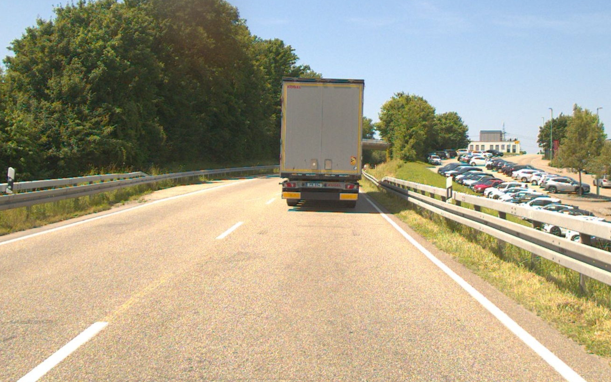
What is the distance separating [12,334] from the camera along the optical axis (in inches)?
274

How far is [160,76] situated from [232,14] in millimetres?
18390

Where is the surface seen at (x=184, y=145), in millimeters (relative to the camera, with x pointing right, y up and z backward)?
(-9732, 3483, -60855)

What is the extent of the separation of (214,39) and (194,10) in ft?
9.38

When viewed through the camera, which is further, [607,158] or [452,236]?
[607,158]

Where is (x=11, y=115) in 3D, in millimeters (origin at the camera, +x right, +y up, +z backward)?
(-14668, 3620, -37902)

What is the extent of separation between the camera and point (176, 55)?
62927 millimetres

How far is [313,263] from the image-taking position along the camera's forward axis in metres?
12.0

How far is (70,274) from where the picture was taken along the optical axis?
10.6 meters

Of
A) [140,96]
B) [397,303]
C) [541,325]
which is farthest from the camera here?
[140,96]

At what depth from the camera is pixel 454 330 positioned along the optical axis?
7.27 metres

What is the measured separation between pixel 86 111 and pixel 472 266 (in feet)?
113

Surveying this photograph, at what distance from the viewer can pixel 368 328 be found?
7.33 m

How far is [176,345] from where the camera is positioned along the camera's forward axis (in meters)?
6.54

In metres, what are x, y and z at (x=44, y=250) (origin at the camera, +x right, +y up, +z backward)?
(-4.65, -1.00, -13.60)

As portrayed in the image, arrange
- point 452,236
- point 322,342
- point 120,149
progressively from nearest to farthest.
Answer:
point 322,342
point 452,236
point 120,149

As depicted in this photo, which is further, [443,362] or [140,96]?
[140,96]

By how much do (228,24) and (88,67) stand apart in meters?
26.5

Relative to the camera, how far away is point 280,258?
41.6 ft

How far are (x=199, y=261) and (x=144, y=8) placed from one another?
5061 centimetres

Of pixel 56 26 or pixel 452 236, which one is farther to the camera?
pixel 56 26

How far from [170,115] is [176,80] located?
269 cm

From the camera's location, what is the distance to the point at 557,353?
639cm
